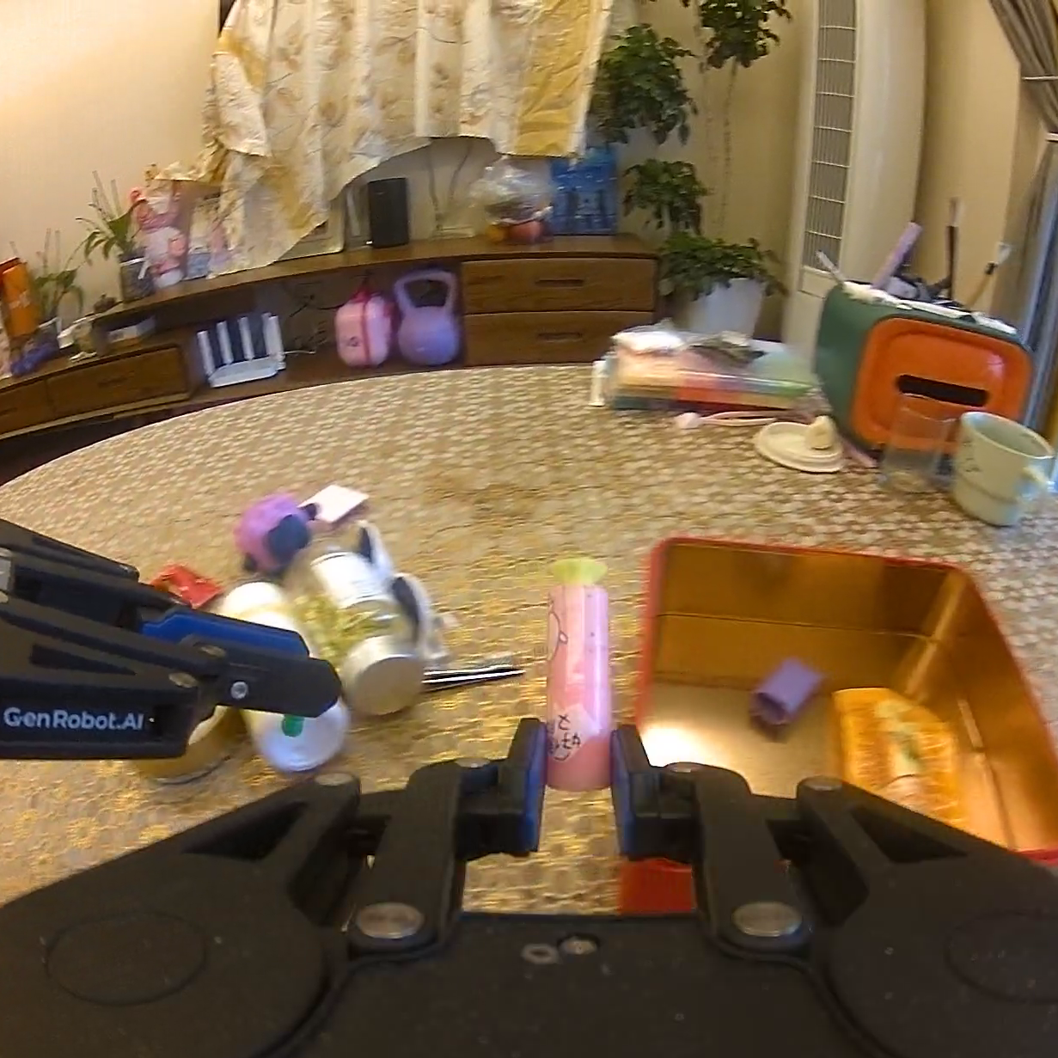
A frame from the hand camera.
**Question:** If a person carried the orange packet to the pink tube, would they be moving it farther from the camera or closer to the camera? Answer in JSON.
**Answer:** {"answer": "closer"}

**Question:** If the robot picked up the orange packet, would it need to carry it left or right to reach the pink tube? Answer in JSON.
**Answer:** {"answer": "left"}

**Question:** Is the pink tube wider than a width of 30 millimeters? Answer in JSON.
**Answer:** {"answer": false}

